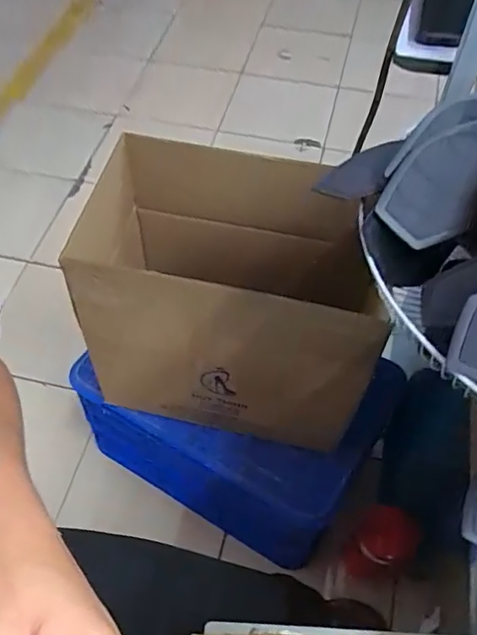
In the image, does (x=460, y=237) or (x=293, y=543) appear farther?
(x=293, y=543)

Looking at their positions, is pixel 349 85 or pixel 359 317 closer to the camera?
pixel 359 317

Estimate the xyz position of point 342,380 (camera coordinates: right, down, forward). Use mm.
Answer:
(153, 97, 782)

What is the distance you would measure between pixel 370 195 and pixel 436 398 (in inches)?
20.25

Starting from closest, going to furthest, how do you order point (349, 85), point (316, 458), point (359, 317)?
point (359, 317)
point (316, 458)
point (349, 85)

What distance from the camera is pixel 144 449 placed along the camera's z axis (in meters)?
1.023

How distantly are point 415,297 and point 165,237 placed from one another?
62.3 centimetres

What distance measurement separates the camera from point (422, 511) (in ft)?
2.987

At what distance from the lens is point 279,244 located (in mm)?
948

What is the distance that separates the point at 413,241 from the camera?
0.447m

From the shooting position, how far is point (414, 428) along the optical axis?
0.907m

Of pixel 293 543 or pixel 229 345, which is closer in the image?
pixel 229 345

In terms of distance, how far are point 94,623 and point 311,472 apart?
77.4cm

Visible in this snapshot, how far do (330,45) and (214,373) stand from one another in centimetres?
185.3

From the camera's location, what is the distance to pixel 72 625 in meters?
0.161

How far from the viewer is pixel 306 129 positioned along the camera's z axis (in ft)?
6.971

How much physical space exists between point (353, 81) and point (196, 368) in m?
1.669

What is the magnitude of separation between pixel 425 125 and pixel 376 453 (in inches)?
24.49

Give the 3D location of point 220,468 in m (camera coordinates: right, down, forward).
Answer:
(-0.032, 0.276, 0.925)

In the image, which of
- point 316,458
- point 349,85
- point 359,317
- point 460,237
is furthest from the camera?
point 349,85

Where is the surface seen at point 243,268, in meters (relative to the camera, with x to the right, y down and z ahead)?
(0.008, -0.082, 0.997)

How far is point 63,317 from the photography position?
4.892 ft

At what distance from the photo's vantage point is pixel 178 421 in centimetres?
95.0
